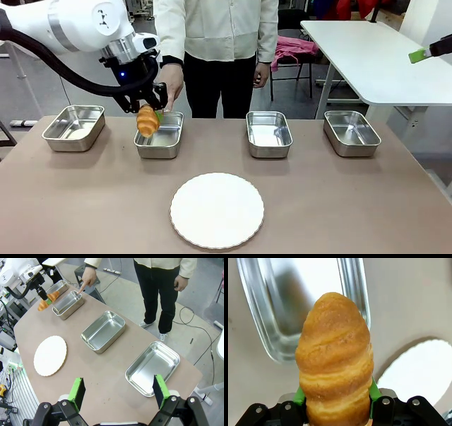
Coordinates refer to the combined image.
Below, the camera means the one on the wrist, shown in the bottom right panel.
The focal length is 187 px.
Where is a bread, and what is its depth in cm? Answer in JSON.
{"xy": [336, 363], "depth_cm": 10.5}
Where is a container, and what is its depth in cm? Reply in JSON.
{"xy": [293, 270], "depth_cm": 22.8}
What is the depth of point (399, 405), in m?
0.103
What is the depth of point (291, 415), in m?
0.100
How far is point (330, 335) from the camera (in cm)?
10.5
